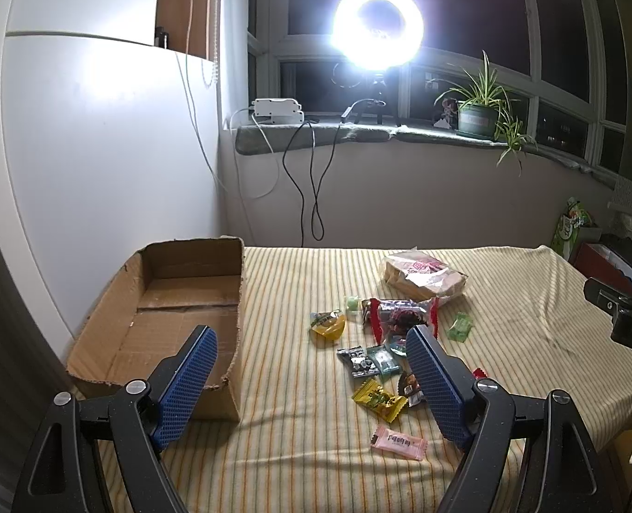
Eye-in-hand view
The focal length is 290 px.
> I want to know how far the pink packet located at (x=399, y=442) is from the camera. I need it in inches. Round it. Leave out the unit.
8
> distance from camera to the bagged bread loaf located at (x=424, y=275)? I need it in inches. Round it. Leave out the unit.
14
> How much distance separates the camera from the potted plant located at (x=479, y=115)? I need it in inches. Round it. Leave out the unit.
27
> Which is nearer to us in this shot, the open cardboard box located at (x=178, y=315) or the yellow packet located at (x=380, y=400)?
yellow packet
